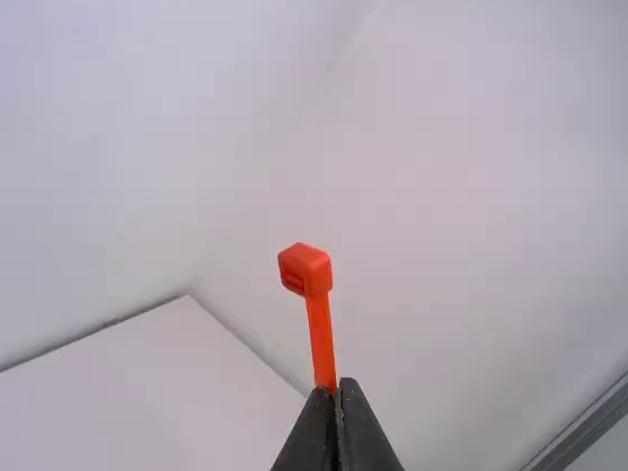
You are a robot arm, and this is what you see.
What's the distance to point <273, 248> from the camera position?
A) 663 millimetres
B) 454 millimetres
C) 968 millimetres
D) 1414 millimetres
C
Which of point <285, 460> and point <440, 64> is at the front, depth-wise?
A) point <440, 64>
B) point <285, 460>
B
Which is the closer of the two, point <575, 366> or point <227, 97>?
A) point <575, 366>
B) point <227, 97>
B
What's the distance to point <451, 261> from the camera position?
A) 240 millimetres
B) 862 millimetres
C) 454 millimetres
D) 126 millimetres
B
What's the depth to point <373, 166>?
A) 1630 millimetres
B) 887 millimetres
B
